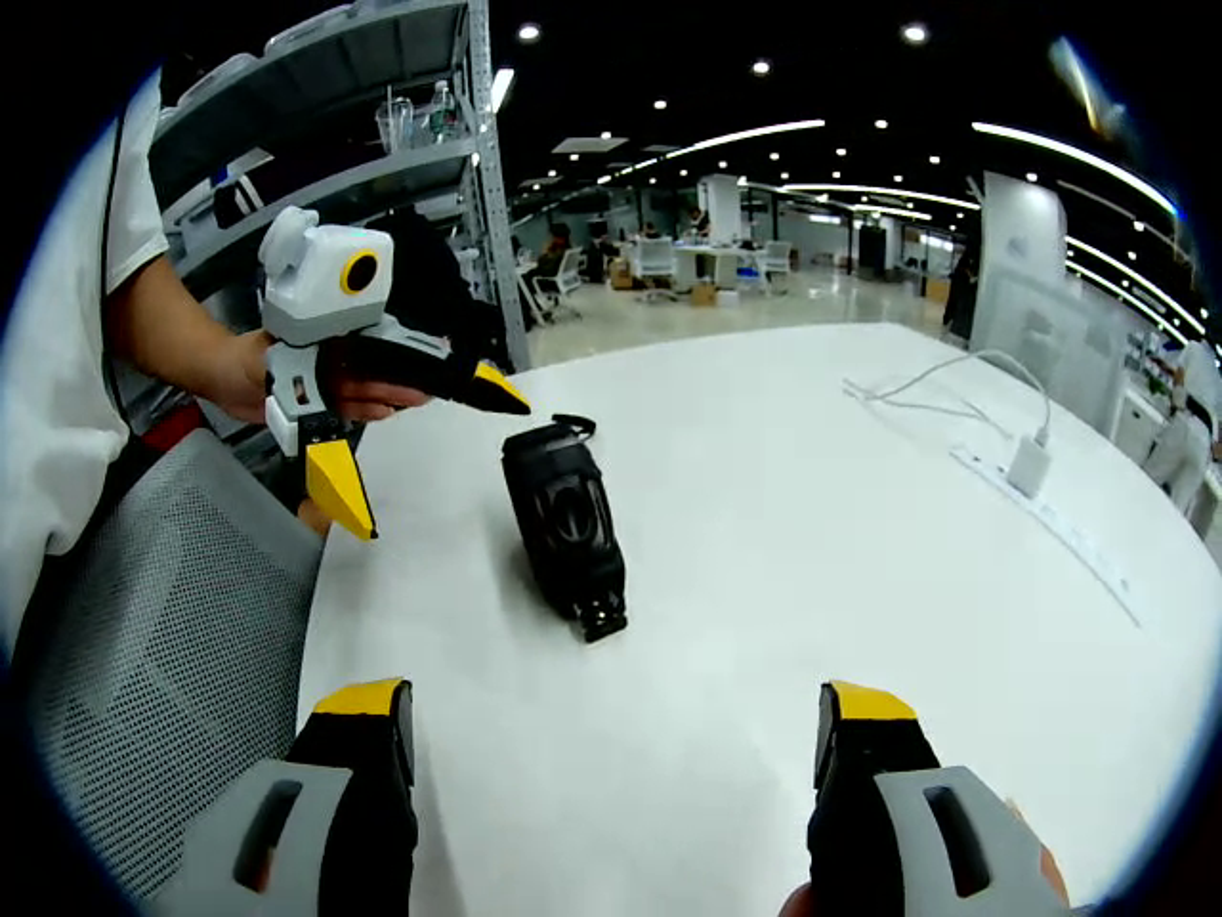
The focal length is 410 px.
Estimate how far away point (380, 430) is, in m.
0.477
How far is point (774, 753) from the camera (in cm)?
13.6
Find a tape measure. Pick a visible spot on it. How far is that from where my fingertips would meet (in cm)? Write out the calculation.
Where the fingertips would meet: at (626, 671), depth ≈ 12.5 cm
Tape measure: at (568, 522), depth ≈ 19.7 cm
Forward = object depth − fingertip depth = 19.7 − 12.5 = 7.2 cm
Right of the fingertips ≈ -2.7 cm
Down from the fingertips ≈ -4.4 cm
Distance = √(forward² + right² + down²) = √(7.2² + (-2.7)² + (-4.4)²) = 8.9 cm
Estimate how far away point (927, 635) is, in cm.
16.2
